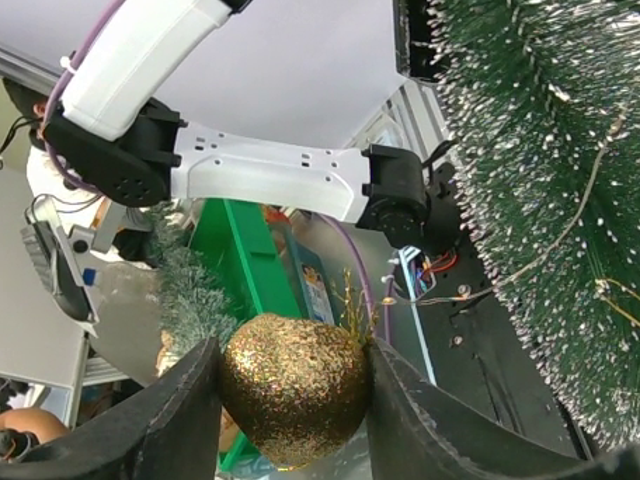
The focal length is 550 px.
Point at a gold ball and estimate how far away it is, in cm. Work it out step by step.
Pixel: (294, 374)
Edges: (240, 328), (349, 437)
Span in pixels = √((349 - 240)² + (437 - 328)²) = 154 px
Actual span ≈ 3.7 cm
Distance from the camera = focal length · actual span / span in pixels = 550 · 3.7 / 154 = 13.2 cm
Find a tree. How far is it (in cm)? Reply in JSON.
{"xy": [562, 86], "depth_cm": 16.6}
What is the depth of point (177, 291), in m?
0.809
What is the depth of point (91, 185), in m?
0.555
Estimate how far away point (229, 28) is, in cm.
74.8
